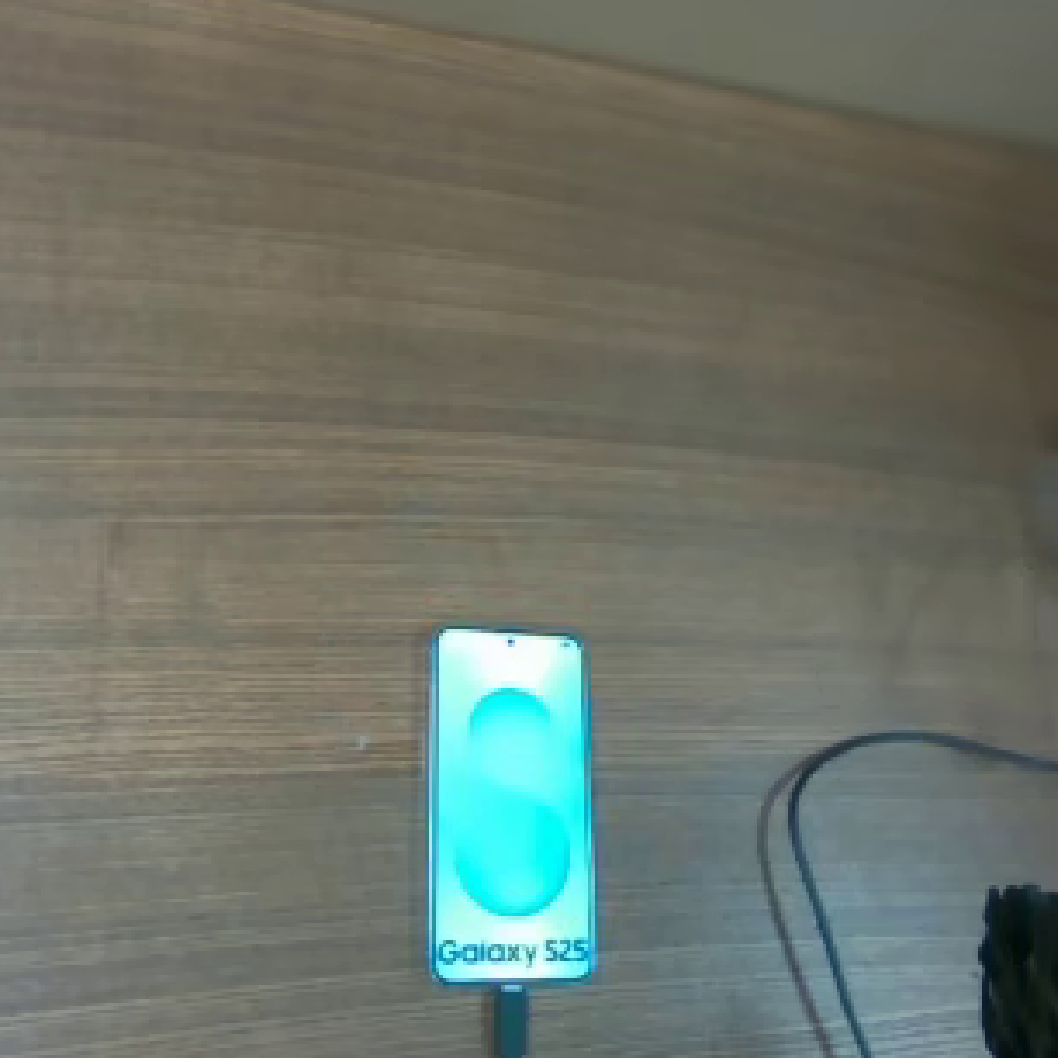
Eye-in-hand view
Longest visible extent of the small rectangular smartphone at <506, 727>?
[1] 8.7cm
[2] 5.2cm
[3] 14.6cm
[3]
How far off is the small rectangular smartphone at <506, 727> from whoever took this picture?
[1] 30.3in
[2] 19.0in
[2]
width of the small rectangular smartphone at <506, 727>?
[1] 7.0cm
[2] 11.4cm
[1]
